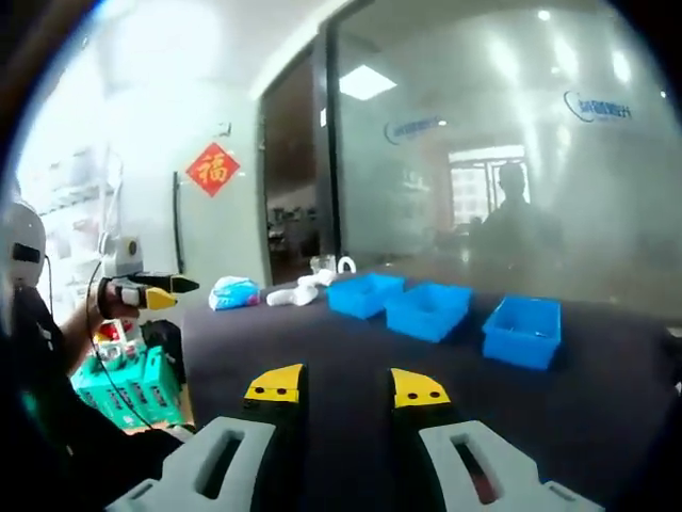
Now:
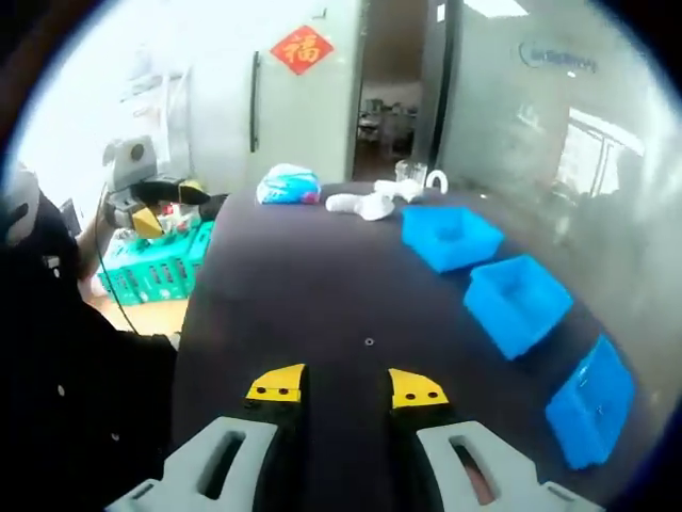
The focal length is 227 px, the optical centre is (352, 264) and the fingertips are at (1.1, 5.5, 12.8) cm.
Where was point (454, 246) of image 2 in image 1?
[369, 295]
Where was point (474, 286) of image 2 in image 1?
[391, 311]
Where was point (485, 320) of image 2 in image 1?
[408, 328]
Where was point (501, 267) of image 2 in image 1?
[409, 294]
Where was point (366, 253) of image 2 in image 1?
[308, 323]
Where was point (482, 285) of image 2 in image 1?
[397, 309]
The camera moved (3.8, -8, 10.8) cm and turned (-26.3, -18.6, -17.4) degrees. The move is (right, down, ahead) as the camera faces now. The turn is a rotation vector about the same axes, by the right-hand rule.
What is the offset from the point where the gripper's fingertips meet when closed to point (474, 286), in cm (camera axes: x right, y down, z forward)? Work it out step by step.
Match in image 1: (391, 311)
Lens distortion: large, but it mostly cancels out here
Without the rotation = (391, 311) rotated by (26.3, 18.6, 17.4) degrees = (473, 228)
Parallax in y = 228 - 286 = -58 px
Pixels from centre = 228 - 264 = -36 px
Depth = (focal length * move down - pixels from centre * move ahead) / parallax = (227 * (-8) - (-36) * 10.8) / (-58) = (-1816 - (-388.8)) / (-58) = -1427.2 / (-58) = 24.6 cm
Right of the camera ~ 14.7 cm
Down from the camera ~ 2.7 cm
Offset = (right, down, depth) - fingertips = (14.7, 2.7, 24.6) - (1.1, 5.5, 12.8) = (13.6, -2.8, 11.8) cm
Would closing now pinch that exact spot? no
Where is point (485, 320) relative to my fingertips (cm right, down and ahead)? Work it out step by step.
Match in image 1: (408, 328)
Lens distortion: large, but it mostly cancels out here
Without the rotation = (408, 328) rotated by (26.3, 18.6, 17.4) degrees = (483, 251)
Parallax in y = 251 - 320 = -69 px
Pixels from centre = 251 - 264 = -13 px
Depth = (focal length * move down - pixels from centre * move ahead) / parallax = (227 * (-8) - (-13) * 10.8) / (-69) = (-1816 - (-140.4)) / (-69) = -1675.6 / (-69) = 24.3 cm
Right of the camera ~ 16.6 cm
Down from the camera ~ 7.1 cm
Offset = (right, down, depth) - fingertips = (16.6, 7.1, 24.3) - (1.1, 5.5, 12.8) = (15.5, 1.6, 11.5) cm
Would closing now pinch that exact spot? no
